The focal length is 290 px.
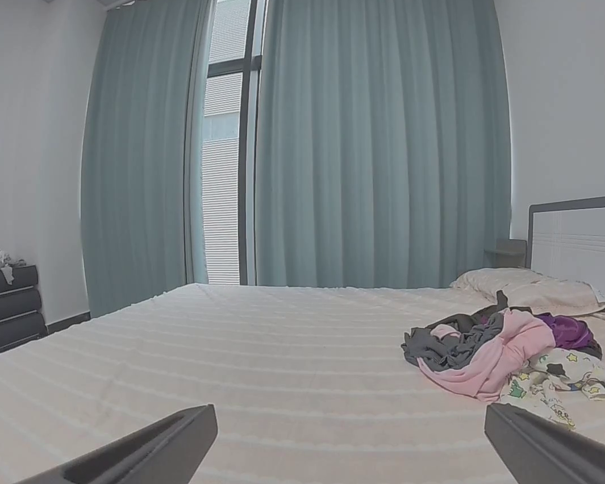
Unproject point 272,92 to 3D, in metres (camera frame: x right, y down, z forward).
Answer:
(-0.221, -1.019, 1.920)

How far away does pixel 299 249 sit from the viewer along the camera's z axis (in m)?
1.910

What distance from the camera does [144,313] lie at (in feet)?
3.629

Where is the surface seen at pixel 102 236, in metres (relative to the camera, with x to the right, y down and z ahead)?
(-1.690, -0.068, 2.283)

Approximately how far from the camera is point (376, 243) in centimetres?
180.4

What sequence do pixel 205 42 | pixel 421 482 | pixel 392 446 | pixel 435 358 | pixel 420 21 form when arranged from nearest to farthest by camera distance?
pixel 421 482, pixel 392 446, pixel 435 358, pixel 420 21, pixel 205 42

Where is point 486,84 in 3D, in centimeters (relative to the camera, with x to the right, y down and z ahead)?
(118.5, -108.6, 160.6)

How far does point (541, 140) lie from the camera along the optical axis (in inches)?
48.07

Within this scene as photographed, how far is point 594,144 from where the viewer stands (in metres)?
0.812

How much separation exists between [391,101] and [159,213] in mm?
1799

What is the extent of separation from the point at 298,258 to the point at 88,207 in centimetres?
191.5

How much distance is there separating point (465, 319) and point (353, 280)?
3.787 feet

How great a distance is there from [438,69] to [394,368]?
75.36 inches

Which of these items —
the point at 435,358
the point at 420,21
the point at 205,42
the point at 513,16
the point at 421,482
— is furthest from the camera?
the point at 205,42

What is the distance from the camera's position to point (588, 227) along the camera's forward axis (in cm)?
84.9

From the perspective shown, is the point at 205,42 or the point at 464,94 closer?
the point at 464,94

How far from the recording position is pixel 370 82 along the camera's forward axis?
5.796 feet

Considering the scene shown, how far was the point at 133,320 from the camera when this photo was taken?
40.01 inches

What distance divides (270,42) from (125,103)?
128.7 cm

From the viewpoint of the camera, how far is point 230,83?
2105mm

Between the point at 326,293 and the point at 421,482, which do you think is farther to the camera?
the point at 326,293

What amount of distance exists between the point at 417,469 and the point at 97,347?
2.834 ft

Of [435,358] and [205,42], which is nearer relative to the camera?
[435,358]
